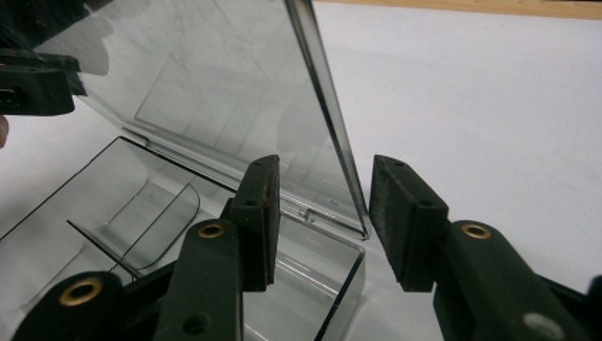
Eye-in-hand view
How much more distant from the viewpoint is point 27,175 than point 571,121? (in cm) Answer in JSON. Answer: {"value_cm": 7.8}
I'd like the distance from the camera to point 550,239. (in cm) Answer in JSON. Answer: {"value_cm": 15.6}
Checking: how far is point 264,299 from my camera right now? (in cm) Answer in JSON. Answer: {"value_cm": 16.6}
Range to point 17,181? (in cm) Answer in JSON. Answer: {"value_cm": 27.3}
I'd like to know the distance between point 487,186 and point 524,50. (in cm) Answer in JSON. Answer: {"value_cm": 14.4}
Please report the distance between the lens and point 487,186. (in cm) Answer in JSON. Answer: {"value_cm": 18.1}
How far is point 550,239 from point 571,121? (in cm) Answer in JSON. Answer: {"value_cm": 9.2}
how far between point 264,299 and point 17,181
(in cm) Answer in JSON. Answer: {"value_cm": 26.2}
